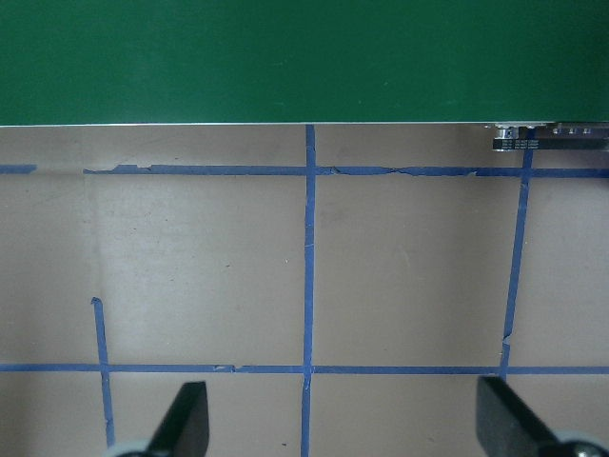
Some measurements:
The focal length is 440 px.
Query: Estimate how far point [64, 31] lies from point [147, 185] in the physical scene.
Result: approx 16.5cm
Query: what depth is point [147, 185] at
Result: 48.8cm, roughly.
Query: Length of the straight line joining point [357, 397] and point [254, 23]?
Result: approx 43.0cm
Query: closer one? point [64, 31] / point [357, 397]
Result: Pretty sure it's point [64, 31].
